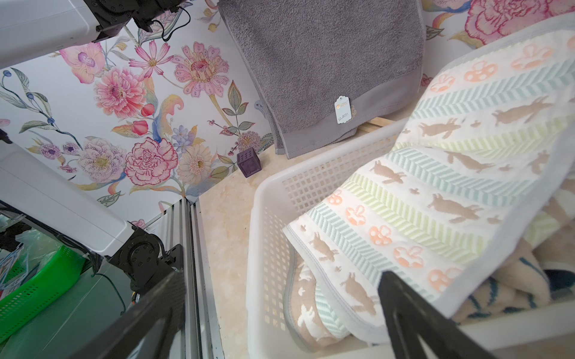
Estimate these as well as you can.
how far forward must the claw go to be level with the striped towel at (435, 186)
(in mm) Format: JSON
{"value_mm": 135}
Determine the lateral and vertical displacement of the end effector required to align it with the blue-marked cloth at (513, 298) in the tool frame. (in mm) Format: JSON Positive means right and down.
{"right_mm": 192, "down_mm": 74}
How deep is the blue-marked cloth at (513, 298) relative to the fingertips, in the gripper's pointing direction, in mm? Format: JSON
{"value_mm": 44}
